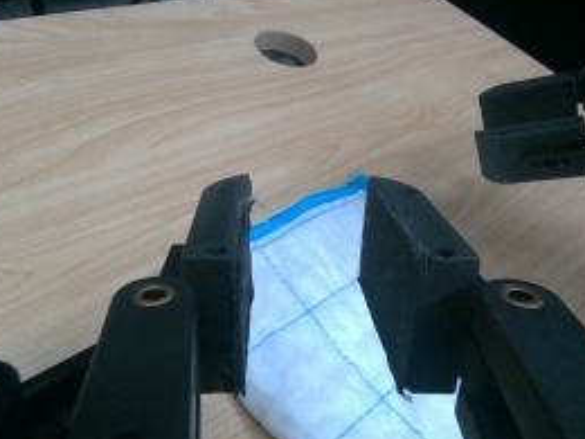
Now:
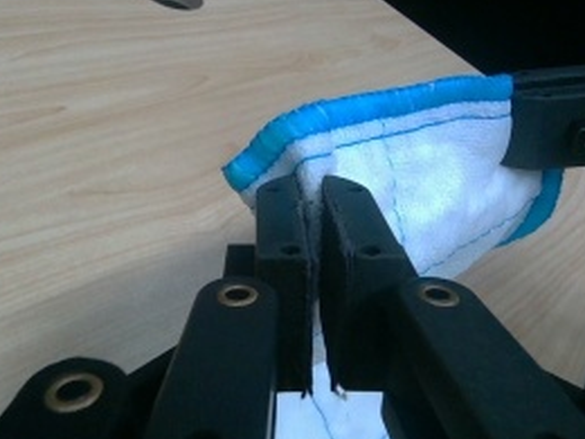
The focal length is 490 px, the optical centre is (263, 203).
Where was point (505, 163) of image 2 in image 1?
moved
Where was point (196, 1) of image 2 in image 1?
[310, 54]
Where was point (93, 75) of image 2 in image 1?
[230, 156]
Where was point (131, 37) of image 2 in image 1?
[257, 105]
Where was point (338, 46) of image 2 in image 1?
[458, 93]
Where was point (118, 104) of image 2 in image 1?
[259, 190]
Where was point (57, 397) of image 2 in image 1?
on the gripper
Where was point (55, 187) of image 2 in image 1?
hidden
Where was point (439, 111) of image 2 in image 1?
moved
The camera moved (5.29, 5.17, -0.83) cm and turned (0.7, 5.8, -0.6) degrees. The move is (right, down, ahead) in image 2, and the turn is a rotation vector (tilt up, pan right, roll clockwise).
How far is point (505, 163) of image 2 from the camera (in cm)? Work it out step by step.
Same point in image 1: it moved, so can't triangulate
Depth by eye ≈ 14.7 cm
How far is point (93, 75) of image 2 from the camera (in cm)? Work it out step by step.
Same point in image 1: (230, 156)
Lens distortion: small
Without the rotation = (230, 156) rotated by (-0.7, -5.8, 0.6) degrees = (180, 161)
Disparity in x = 180 − 93 = 87 px
Pixels from centre = 180 − 263 = -83 px
Depth = (focal length × move right − pixels from centre × move ahead) ÷ disparity = (490 × 5.29 − (-83) × (-0.83)) ÷ 87 = (2592.1 − 68.89) ÷ 87 = 2523.21 ÷ 87 = 29.0 cm
